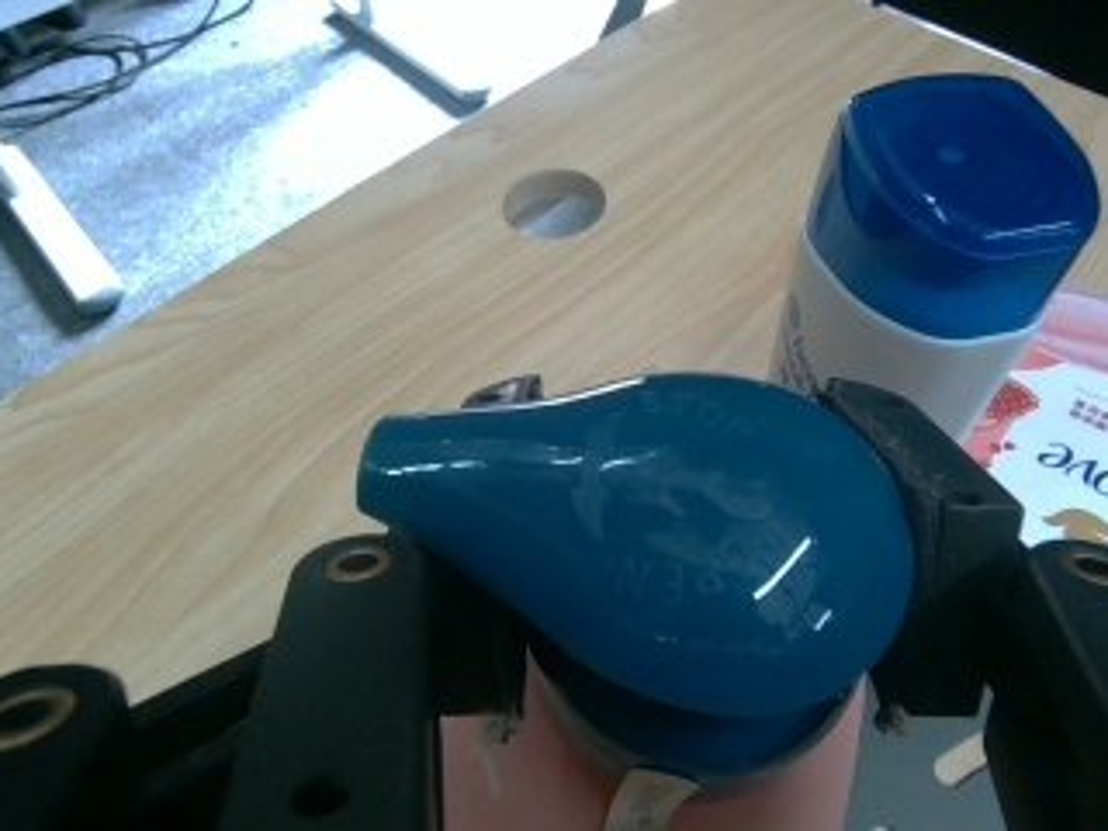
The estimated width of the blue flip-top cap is 0.043 meters.
